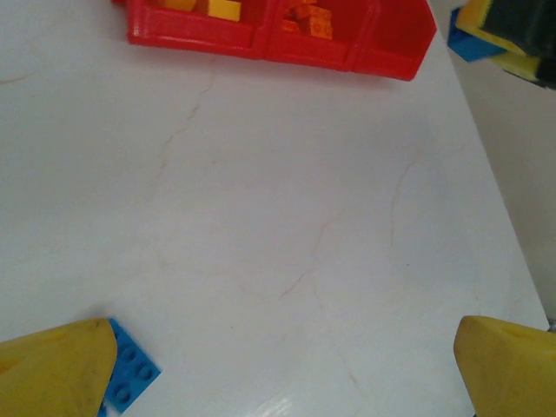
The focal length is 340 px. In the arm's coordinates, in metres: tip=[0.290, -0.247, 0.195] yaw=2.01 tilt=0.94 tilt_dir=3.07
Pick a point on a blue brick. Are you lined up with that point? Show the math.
Blue brick: at (134, 373)
Going straight down, the gripper lands at: (140, 331)
Gap right in the image ≈ -0.005 m
Gap up in the image ≈ -0.024 m
Image right, in the arm's axes = (cos(yaw), sin(yaw)) = (cos(2.01), sin(2.01)) = (-0.425, 0.905)
Image up, in the arm's axes = (-sin(yaw), cos(yaw)) = (-0.905, -0.425)
Move = gap right · image right + gap up · image up = -0.005 · (-0.425, 0.905) + (-0.024) · (-0.905, -0.425) = (0.024, 0.006) m
New position = tip + move = (0.290, -0.247) + (0.024, 0.006) = (0.314, -0.241) m
Distance to move = √(0.024² + 0.006²) = 0.025 m
Lined up (within 0.02 m)? 0.025 ≥ 0.02, so no
